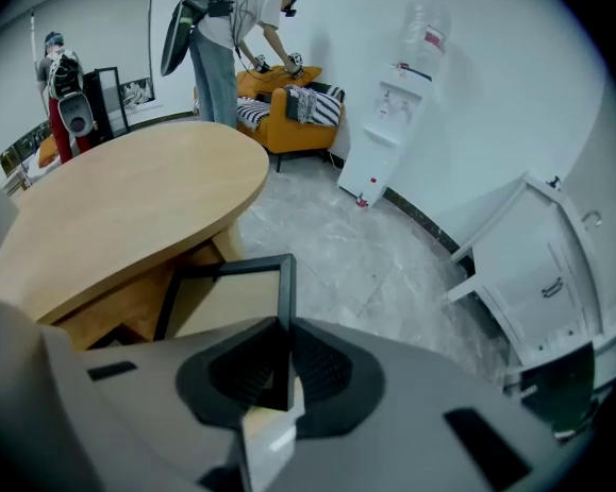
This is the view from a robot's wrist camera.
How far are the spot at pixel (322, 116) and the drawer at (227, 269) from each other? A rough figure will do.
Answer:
Approximately 120 cm.
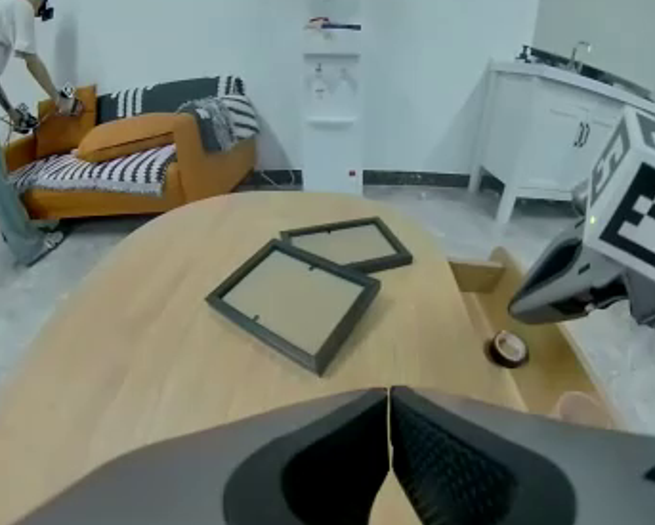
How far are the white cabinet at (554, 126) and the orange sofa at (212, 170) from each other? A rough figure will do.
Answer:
Approximately 154 cm.
